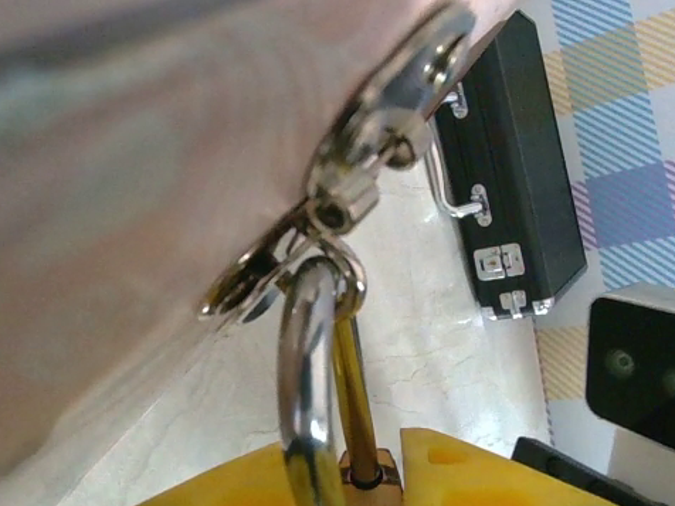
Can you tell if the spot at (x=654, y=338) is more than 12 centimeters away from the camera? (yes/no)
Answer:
yes
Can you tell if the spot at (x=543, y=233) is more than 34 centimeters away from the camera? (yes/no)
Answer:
yes
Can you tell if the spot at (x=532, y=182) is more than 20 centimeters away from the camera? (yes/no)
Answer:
yes
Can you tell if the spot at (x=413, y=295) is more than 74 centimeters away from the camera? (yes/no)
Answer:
no
